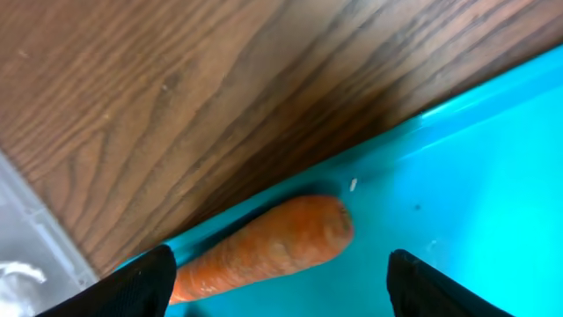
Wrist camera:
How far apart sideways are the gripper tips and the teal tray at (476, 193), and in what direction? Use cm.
That's 8 cm right.
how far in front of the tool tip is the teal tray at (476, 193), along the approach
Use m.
That'd be 0.03 m.
